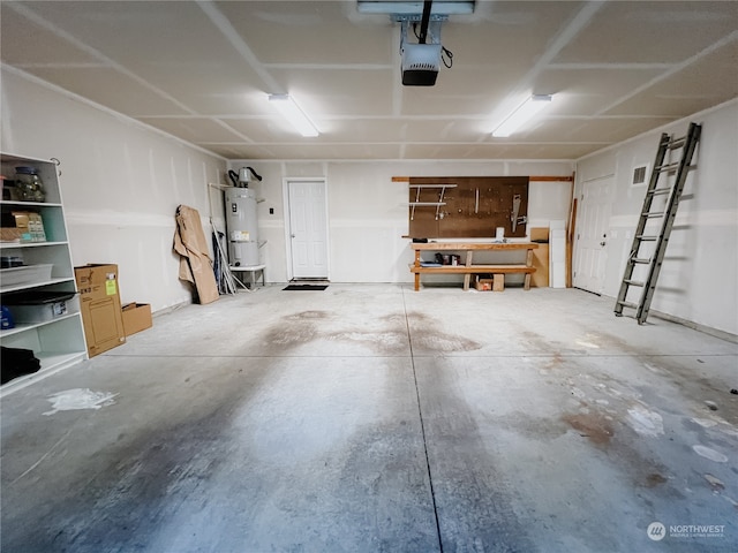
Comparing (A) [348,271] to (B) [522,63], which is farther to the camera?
(A) [348,271]

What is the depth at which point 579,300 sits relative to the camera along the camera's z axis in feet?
16.5

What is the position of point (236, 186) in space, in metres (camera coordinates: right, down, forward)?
(-2.59, -1.77, 6.08)

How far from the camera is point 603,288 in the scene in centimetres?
519

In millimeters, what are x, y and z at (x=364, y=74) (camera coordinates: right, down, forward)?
(-34, -1697, 2602)

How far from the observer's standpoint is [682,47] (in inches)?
86.9

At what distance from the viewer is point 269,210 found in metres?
6.34

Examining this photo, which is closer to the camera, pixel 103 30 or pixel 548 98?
pixel 103 30

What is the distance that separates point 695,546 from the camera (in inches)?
46.3

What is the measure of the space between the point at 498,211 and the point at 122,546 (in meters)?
6.53

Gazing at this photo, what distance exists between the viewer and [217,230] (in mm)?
5699

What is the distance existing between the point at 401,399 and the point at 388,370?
1.44 feet

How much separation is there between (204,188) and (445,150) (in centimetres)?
418

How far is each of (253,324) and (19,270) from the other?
2.04m

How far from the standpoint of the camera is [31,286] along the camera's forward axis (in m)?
2.39

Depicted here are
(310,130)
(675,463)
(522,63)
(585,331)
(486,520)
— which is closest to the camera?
(486,520)

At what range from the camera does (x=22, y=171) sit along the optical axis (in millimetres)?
2441

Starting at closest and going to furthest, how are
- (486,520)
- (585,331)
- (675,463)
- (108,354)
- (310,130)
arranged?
(486,520) → (675,463) → (108,354) → (585,331) → (310,130)

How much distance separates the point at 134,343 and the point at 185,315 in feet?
3.55

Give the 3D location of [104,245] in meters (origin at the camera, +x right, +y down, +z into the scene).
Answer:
(-2.91, -0.34, 3.41)

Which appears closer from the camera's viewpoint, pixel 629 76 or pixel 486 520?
pixel 486 520

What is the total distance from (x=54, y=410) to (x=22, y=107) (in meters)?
2.50

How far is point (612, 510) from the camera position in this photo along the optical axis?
1.32m
